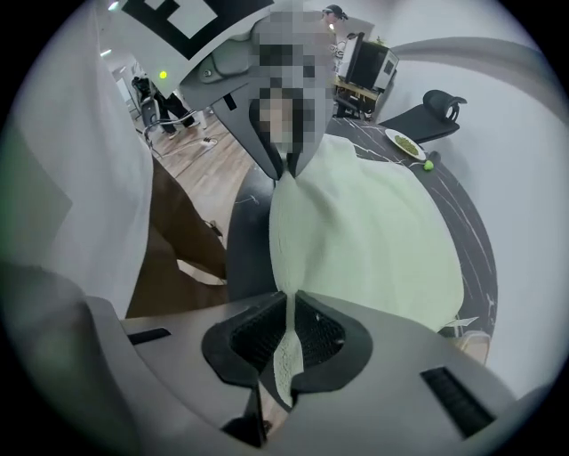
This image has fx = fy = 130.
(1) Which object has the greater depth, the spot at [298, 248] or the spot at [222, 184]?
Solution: The spot at [222, 184]
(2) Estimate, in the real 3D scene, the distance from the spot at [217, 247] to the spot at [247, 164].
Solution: Approx. 1.022 metres
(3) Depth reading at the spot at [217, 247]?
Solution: Approx. 0.450 metres
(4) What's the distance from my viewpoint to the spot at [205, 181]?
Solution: Approx. 1.078 metres
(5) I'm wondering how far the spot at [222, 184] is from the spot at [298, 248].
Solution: Approx. 1.177 metres
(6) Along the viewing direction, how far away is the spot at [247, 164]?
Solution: Approx. 1.200 metres
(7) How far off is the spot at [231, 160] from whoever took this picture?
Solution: Approx. 1.212 metres
